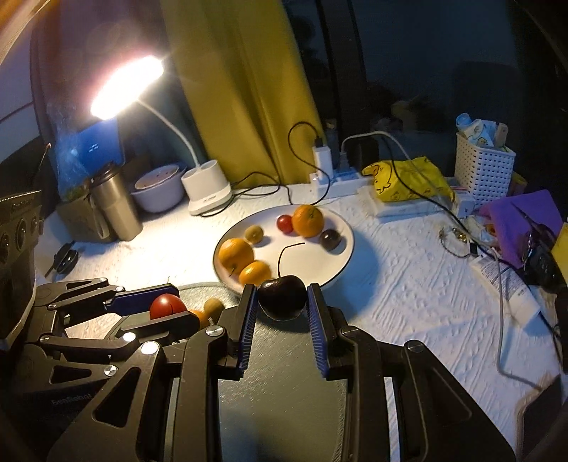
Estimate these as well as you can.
> How far into the scene is the lilac bowl seen at x=158, y=192, counting from the camera?
418 mm
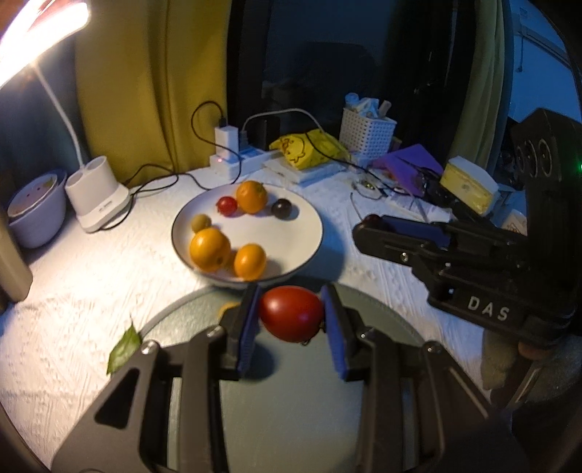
> How far into the scene is the small red tomato seen at x=227, y=206, counting from the camera?
282 mm
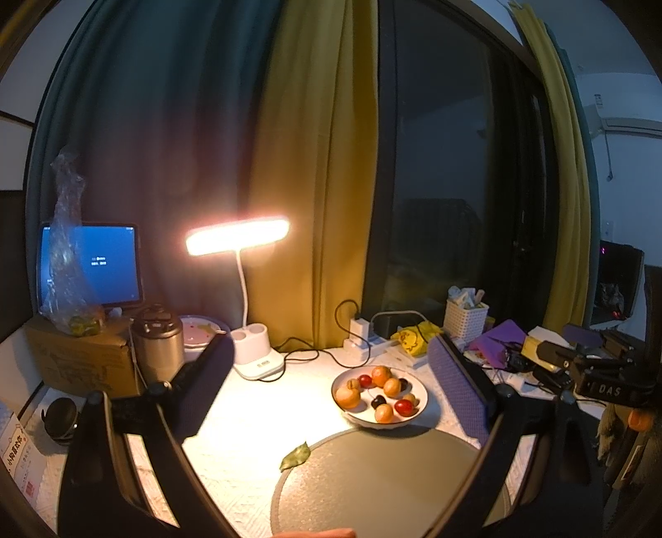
> How far into the scene is the lit desk lamp seen at x=238, y=236, counting from the camera?
341 mm
